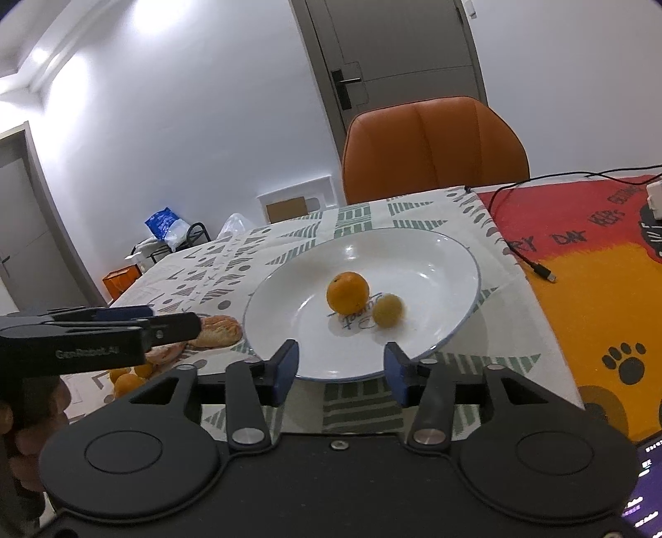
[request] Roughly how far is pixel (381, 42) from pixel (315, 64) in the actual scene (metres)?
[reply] 0.378
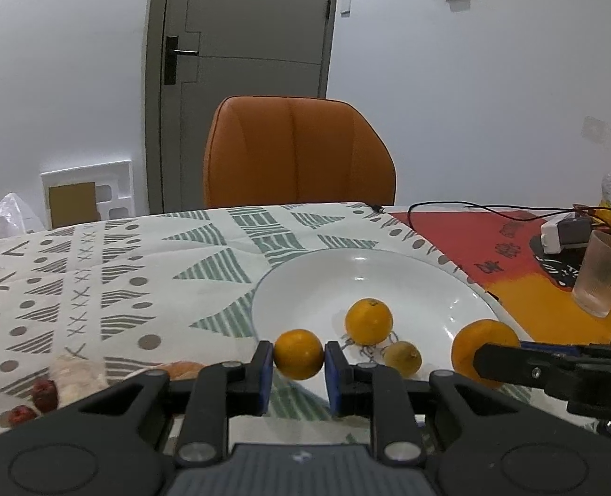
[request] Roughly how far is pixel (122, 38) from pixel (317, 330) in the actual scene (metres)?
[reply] 1.579
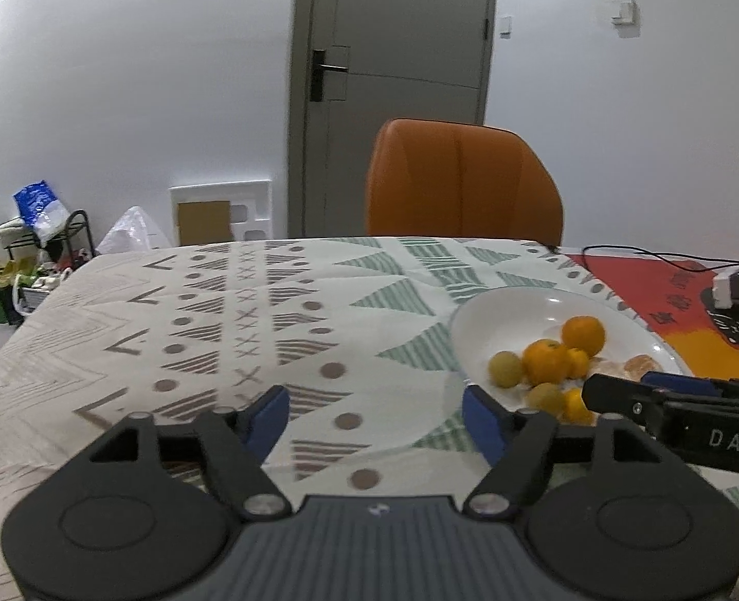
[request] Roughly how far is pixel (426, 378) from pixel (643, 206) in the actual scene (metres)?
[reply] 0.950
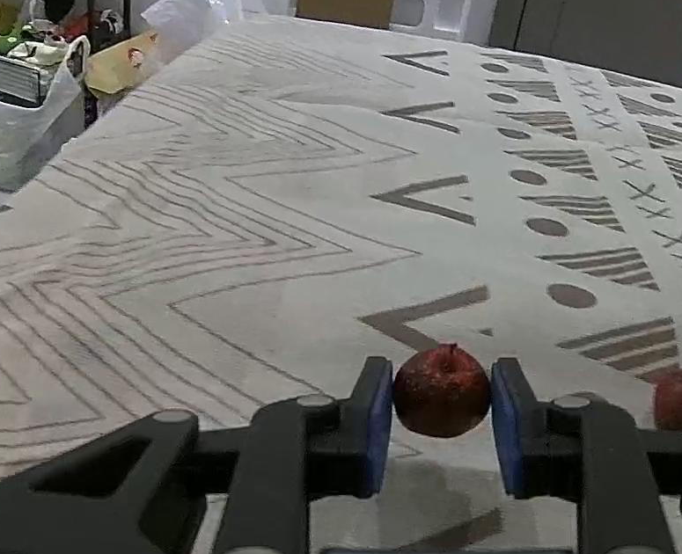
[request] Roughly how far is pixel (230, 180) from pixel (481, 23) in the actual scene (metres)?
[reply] 1.470
